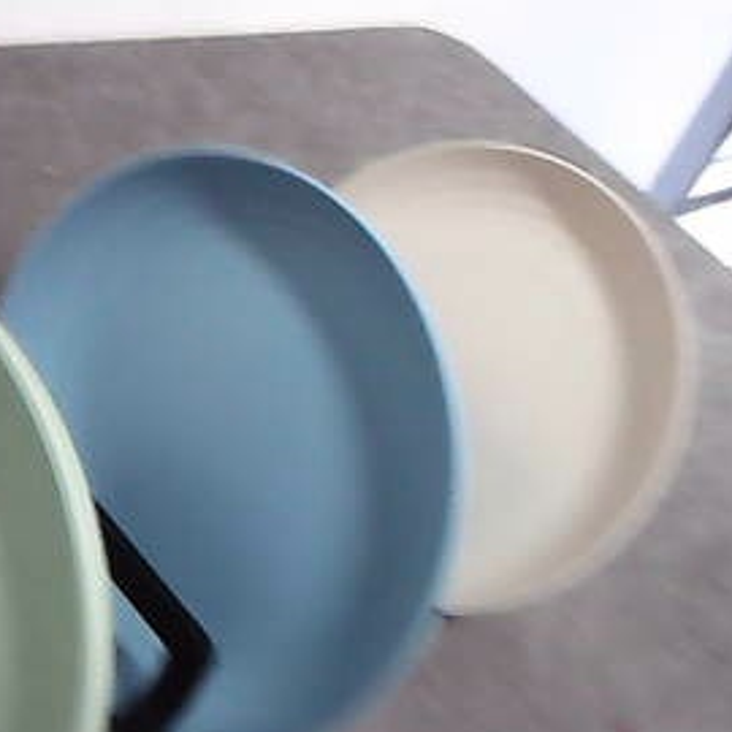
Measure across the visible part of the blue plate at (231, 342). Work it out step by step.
Physical span ≈ 20.4 cm
Edge pixels: (152, 159), (368, 703)
Span in pixels = √((368 - 152)² + (703 - 159)²) = 585 px
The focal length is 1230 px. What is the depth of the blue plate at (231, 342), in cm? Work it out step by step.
Distance = focal length · physical span / span in pixels = 1230 · 20.4 / 585 = 42.9 cm
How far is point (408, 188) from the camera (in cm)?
57.3
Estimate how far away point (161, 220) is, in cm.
44.8
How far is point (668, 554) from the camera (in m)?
0.67
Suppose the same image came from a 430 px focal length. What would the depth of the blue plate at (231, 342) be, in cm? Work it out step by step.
Distance = focal length · physical span / span in pixels = 430 · 20.4 / 585 = 15.0 cm
